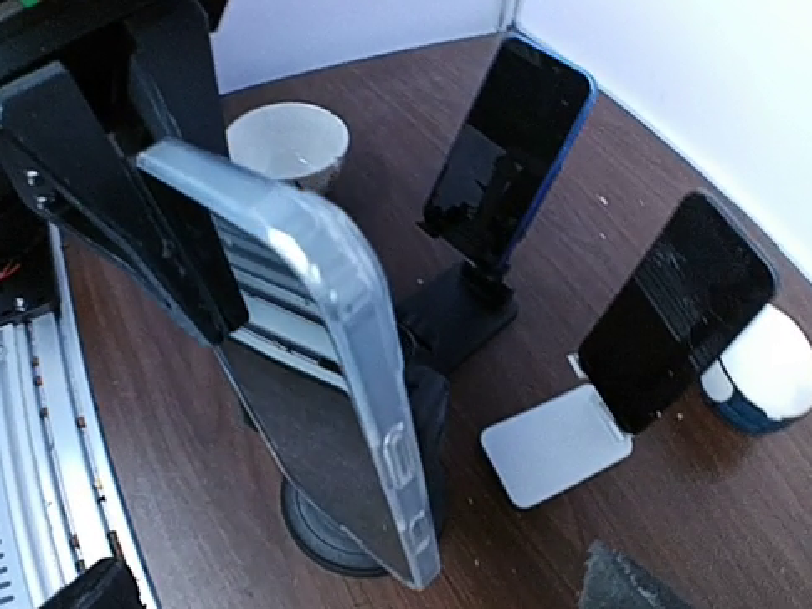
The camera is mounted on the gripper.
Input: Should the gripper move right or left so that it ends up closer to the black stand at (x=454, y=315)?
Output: right
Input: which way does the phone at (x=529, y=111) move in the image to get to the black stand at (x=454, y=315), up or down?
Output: down
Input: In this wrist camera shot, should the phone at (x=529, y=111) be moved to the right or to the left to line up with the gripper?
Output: left
